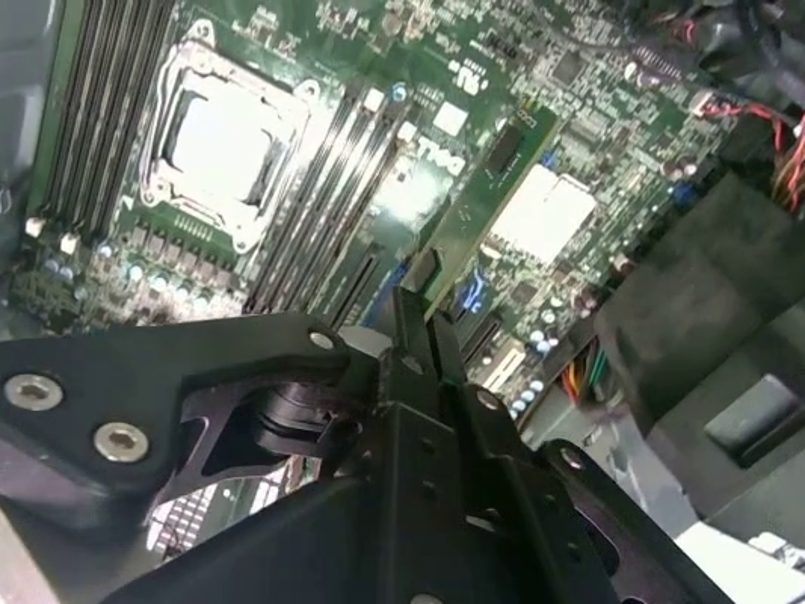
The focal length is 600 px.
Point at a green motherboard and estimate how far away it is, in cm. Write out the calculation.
Position in the image: (248, 157)
Edge pixels: (44, 118), (656, 223)
Size in pixels = √((656 - 44)² + (223 - 118)²) = 621 px
Physical size ≈ 32.5 cm
Depth = focal length · physical size / size in pixels = 600 · 32.5 / 621 = 31.4 cm
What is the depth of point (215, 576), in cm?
6.4
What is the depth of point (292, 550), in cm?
7.2
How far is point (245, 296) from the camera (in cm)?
36.1
